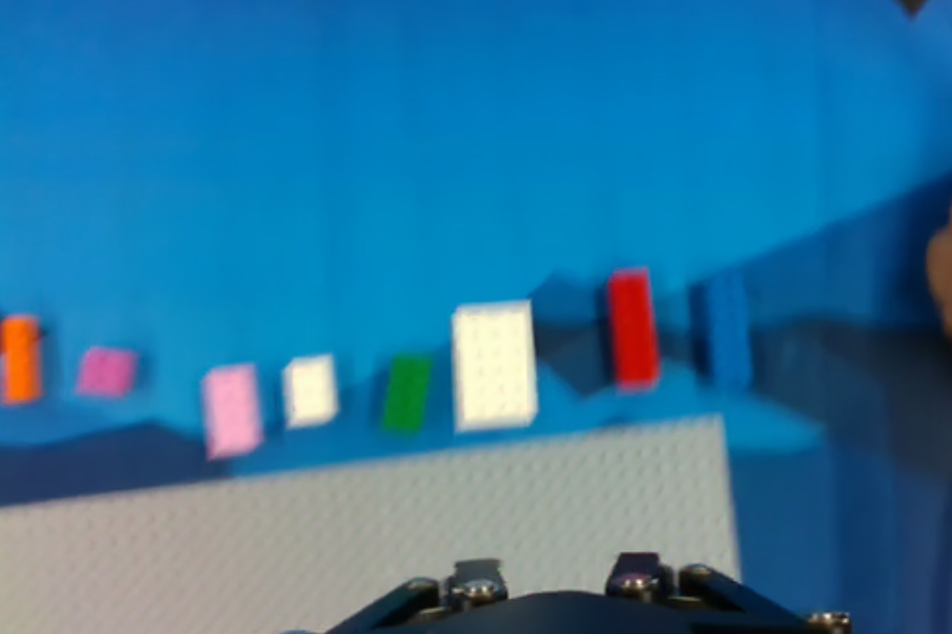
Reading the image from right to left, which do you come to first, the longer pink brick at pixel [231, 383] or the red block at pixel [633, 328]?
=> The red block
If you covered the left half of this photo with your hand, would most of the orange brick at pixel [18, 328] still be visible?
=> No
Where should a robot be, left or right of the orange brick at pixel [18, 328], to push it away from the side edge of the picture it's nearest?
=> Left
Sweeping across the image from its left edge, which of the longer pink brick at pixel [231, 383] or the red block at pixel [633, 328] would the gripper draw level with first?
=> The longer pink brick
